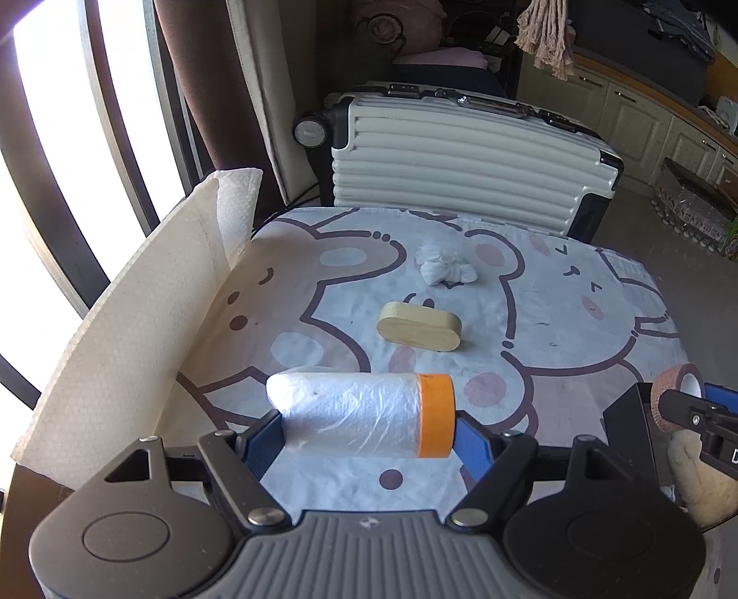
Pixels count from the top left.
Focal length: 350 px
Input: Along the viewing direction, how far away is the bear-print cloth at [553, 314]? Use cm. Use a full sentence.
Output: Measured from the camera, the bear-print cloth at [553, 314] is 41.8 centimetres away.
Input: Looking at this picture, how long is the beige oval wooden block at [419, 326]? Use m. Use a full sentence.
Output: The real-world length of the beige oval wooden block at [419, 326] comes to approximately 0.090 metres.
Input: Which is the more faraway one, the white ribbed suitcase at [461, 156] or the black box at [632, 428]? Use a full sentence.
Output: Comparing the white ribbed suitcase at [461, 156] with the black box at [632, 428], the object at greater depth is the white ribbed suitcase.
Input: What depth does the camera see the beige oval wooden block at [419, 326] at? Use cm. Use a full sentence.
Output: From the viewpoint of this photo, the beige oval wooden block at [419, 326] is 36.0 centimetres away.
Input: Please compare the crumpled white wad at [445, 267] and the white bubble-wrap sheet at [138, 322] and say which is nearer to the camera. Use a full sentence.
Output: Of the two, the crumpled white wad at [445, 267] and the white bubble-wrap sheet at [138, 322], the one nearest the camera is the white bubble-wrap sheet.
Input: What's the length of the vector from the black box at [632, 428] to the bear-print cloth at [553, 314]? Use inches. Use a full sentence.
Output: Between the black box at [632, 428] and the bear-print cloth at [553, 314], the distance is 7.8 inches.
